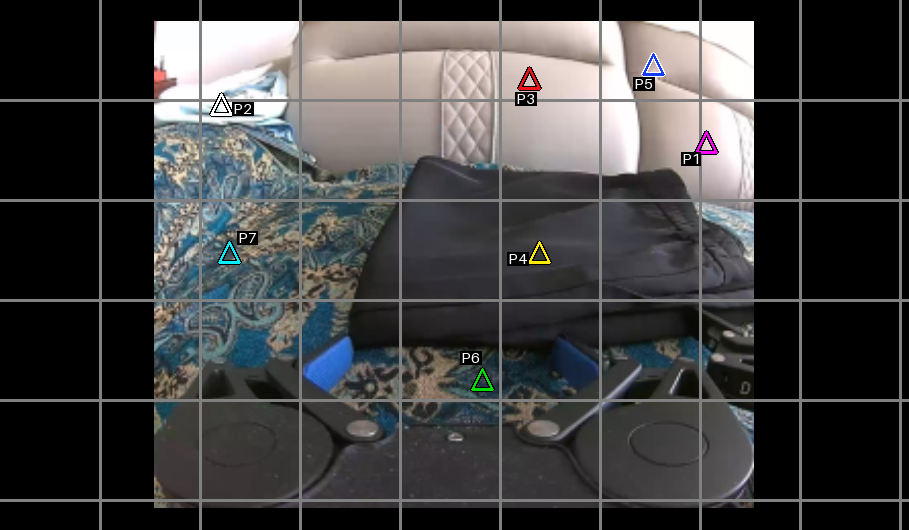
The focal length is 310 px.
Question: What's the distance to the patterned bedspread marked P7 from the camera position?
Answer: Roughly 250 millimeters.

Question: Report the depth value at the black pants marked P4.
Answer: Roughly 182 millimeters.

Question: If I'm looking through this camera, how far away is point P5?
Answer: Roughly 451 millimeters.

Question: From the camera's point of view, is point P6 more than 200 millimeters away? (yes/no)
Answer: No.

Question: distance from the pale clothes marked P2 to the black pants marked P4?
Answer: Roughly 565 millimeters.

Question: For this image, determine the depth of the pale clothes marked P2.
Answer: Roughly 363 millimeters.

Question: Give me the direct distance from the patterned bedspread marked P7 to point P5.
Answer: Roughly 809 millimeters.

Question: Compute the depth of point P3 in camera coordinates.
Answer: Roughly 442 millimeters.

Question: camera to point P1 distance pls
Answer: Roughly 447 millimeters.

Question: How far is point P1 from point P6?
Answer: Roughly 685 millimeters.

